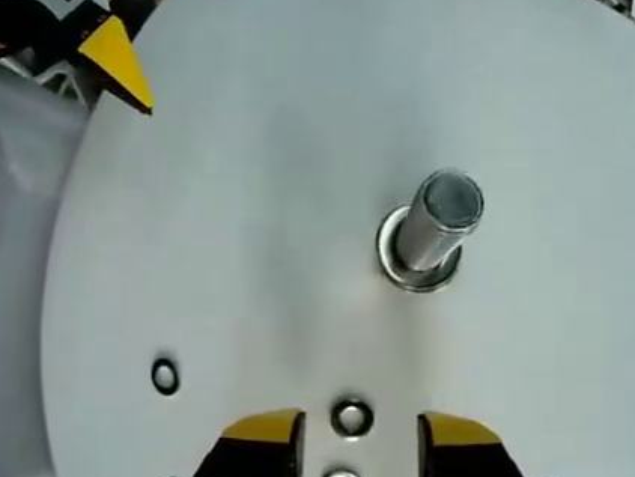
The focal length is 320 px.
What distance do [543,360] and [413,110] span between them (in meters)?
0.145

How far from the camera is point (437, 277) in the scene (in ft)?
0.387

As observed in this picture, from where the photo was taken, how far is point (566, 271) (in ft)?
0.409

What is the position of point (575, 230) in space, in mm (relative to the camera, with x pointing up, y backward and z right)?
(9, -130, 136)

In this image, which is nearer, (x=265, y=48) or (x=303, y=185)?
(x=303, y=185)

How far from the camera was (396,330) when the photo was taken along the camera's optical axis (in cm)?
12.8

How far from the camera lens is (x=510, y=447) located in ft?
0.341

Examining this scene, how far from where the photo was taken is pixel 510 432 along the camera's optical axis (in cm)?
10.6

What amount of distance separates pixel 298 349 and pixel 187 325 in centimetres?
5.6

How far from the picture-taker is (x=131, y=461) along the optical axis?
0.402 feet

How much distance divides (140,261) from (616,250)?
0.877ft

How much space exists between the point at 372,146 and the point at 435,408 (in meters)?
0.128

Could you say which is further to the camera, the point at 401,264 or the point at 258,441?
the point at 401,264

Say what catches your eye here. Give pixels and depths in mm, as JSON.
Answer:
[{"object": "large upright bolt", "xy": [429, 227], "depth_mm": 80}]

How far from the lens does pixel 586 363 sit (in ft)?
0.357

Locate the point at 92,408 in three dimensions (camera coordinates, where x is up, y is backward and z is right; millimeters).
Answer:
(-93, -134, -137)

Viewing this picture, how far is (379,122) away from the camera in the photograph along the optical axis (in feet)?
0.524

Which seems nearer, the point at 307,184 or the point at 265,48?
the point at 307,184
